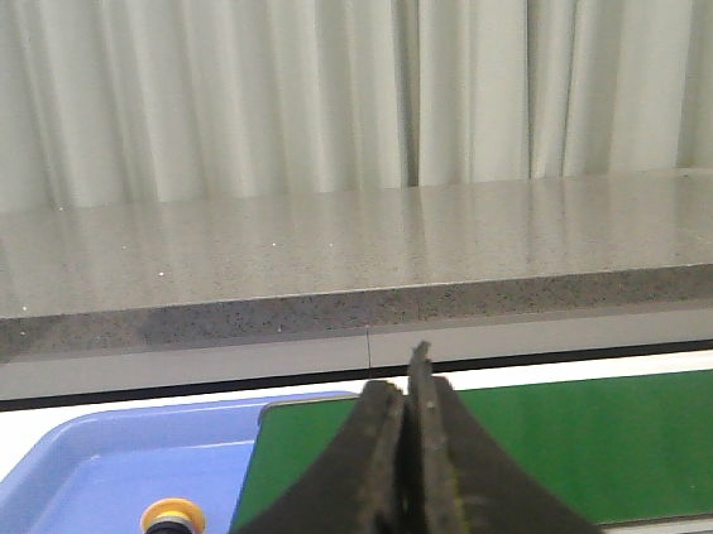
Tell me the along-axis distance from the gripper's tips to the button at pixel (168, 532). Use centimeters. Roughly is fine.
Approx. 20 centimeters.
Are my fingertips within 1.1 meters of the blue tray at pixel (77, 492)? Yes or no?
yes
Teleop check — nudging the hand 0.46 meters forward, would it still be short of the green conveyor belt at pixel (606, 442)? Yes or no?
no
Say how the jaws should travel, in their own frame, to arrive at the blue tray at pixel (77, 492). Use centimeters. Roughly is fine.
The hand-frame displacement from the fingertips to the blue tray at pixel (77, 492) is 24 centimeters to the left, 24 centimeters down and 29 centimeters forward.
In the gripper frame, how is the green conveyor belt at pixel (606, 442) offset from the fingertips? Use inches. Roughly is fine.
It's 5 inches to the right, 6 inches down and 8 inches forward in the gripper's frame.
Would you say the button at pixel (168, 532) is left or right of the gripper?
Should be left.
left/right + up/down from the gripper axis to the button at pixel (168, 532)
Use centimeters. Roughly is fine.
The alignment correction needed for the button at pixel (168, 532) in the tool frame is 14 centimeters to the left and 20 centimeters down.
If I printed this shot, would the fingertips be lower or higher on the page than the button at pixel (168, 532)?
In the shot, the fingertips appear higher than the button at pixel (168, 532).
